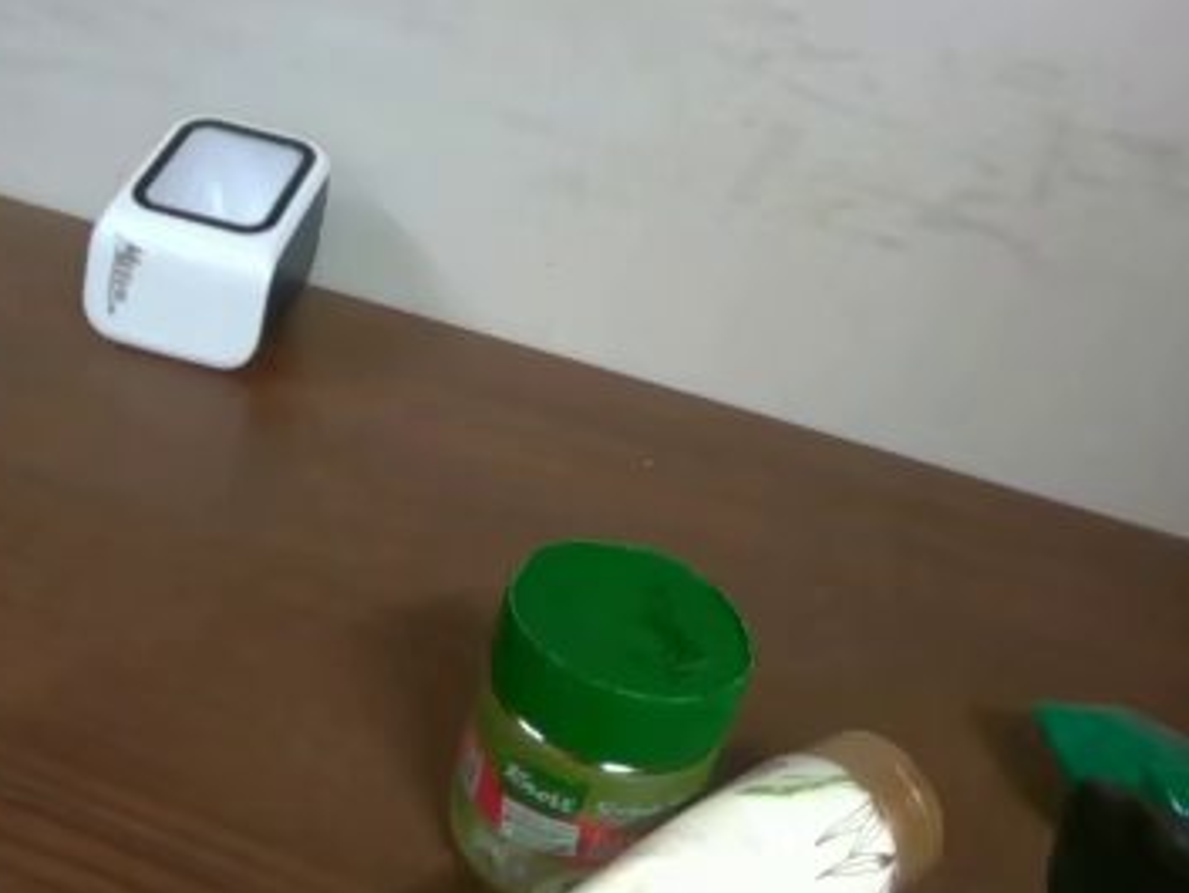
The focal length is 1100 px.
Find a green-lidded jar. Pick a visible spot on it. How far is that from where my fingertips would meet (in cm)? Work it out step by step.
Where the fingertips would meet: pixel (479, 835), depth: about 9.5 cm
Green-lidded jar: pixel (621, 655), depth: about 26.6 cm
Forward = object depth - fingertip depth = 26.6 - 9.5 = 17.1 cm
Right of the fingertips: about 3.4 cm
Down from the fingertips: about 1.9 cm
Distance = sqrt(forward^2 + right^2 + down^2) = sqrt(17.1^2 + 3.4^2 + 1.9^2) = 17.5 cm
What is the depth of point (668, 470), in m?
0.54
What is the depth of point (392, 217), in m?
0.62
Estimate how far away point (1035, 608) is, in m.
0.50
